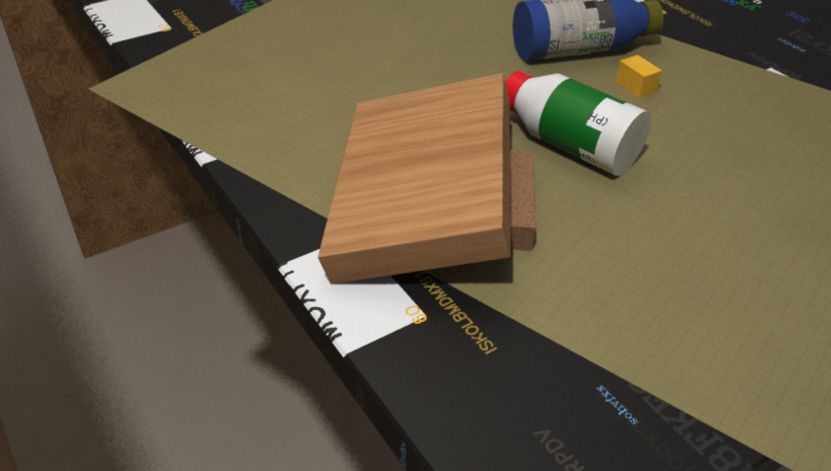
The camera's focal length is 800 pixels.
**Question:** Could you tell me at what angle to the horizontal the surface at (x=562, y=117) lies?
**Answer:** 62°

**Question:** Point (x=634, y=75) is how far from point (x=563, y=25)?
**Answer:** 3in

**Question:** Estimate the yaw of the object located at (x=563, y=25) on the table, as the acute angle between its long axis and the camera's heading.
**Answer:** 74°

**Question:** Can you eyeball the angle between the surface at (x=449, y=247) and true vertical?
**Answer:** 0°

